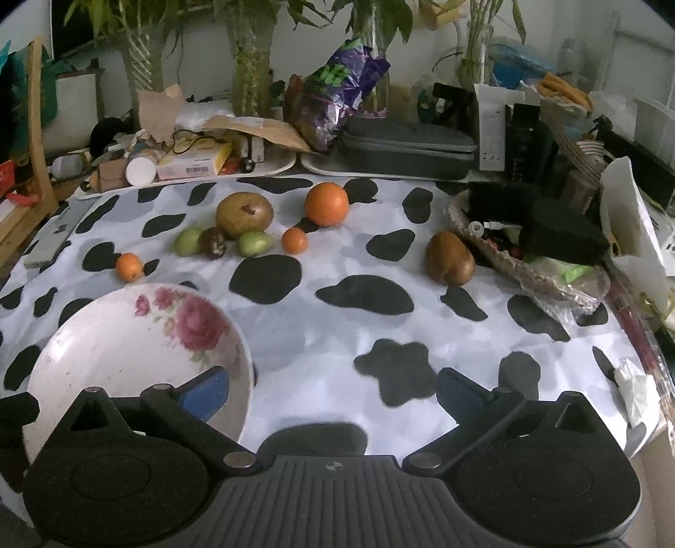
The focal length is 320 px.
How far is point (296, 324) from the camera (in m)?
0.257
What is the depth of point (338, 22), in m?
0.733
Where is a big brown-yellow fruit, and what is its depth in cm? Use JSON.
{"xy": [242, 212], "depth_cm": 31.0}
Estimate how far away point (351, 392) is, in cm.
21.2
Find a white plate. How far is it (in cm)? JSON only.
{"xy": [139, 337], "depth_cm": 23.3}
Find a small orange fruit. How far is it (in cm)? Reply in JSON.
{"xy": [327, 204], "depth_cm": 33.8}
